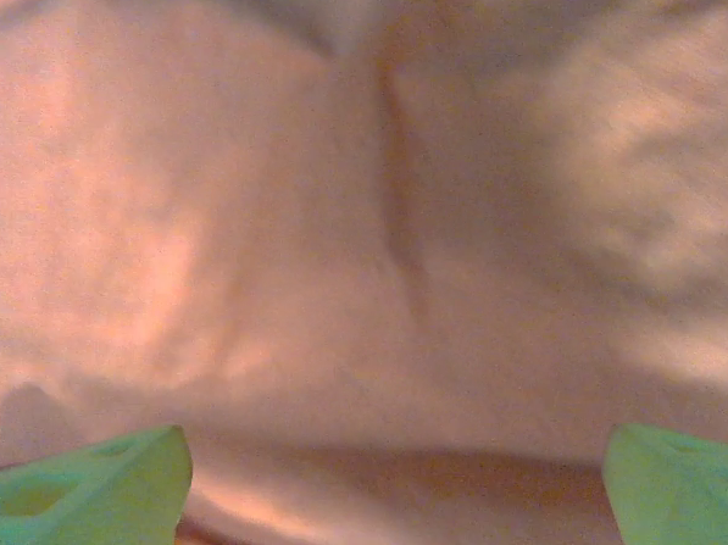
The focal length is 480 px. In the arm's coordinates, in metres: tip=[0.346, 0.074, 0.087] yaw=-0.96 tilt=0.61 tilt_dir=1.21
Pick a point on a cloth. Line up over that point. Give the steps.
Cloth: at (393, 233)
Going straight down, the gripper lands at: (476, 379)
Error right in the picture ≈ -0.029 m
Error up in the picture ≈ 0.052 m
Picture right, in the arm's axes = (cos(yaw), sin(yaw)) = (cos(-0.96), sin(-0.96)) = (0.574, -0.819)
Picture up, in the arm's axes = (-sin(yaw), cos(yaw)) = (0.819, 0.574)
Move = error right * picture right + error up * picture up = -0.029 * (0.574, -0.819) + 0.052 * (0.819, 0.574) = (0.026, 0.054) m
Goal = tip + move = (0.346, 0.074) + (0.026, 0.054) = (0.372, 0.128) m
Distance to move = sqrt(0.026^2 + 0.054^2) = 0.060 m
Lined up before the move (within 0.02 m)? 0.060 >= 0.02, so no
